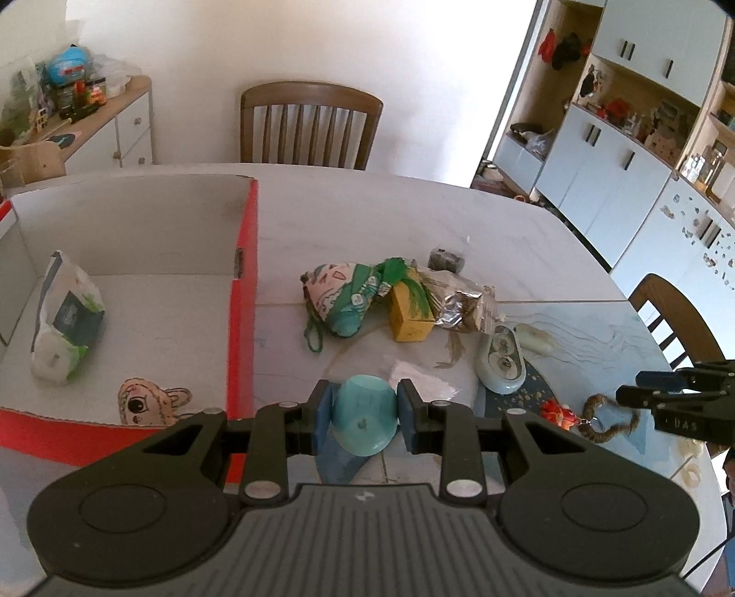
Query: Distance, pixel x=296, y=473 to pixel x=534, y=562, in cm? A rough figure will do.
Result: 20 cm or so.
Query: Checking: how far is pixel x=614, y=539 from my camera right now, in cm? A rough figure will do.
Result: About 4 cm from the camera.
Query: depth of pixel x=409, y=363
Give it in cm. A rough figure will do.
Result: Somewhere near 29 cm.
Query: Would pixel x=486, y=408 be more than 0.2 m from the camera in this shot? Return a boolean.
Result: true
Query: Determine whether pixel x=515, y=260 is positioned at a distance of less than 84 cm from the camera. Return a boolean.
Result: true
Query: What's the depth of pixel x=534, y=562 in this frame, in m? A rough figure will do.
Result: Maybe 0.04 m.
